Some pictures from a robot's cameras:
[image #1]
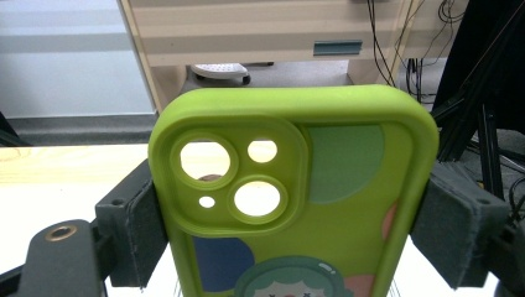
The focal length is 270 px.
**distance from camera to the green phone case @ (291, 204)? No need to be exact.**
approx. 0.08 m

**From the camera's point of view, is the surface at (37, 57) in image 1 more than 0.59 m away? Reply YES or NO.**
YES

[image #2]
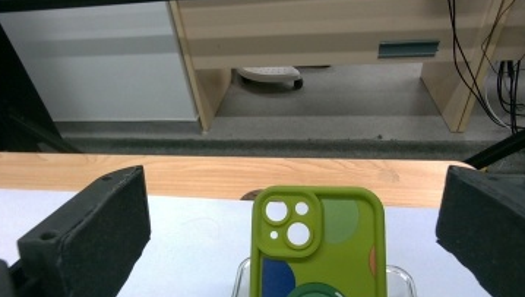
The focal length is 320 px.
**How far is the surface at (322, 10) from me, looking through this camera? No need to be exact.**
approx. 1.19 m

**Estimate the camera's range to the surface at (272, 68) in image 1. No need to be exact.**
approx. 1.98 m

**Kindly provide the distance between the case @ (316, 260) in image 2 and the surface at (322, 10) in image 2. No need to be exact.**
approx. 1.18 m

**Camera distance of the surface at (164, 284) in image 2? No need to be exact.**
approx. 0.27 m

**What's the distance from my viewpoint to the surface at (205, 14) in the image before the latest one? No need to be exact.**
approx. 1.13 m

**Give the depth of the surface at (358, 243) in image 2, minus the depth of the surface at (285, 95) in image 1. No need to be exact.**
0.11 m

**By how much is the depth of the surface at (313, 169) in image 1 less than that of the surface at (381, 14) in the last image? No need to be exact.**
1.09 m

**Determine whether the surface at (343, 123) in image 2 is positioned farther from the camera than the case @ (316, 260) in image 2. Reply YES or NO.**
YES

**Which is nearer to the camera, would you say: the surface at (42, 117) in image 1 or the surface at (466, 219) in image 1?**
the surface at (466, 219) in image 1

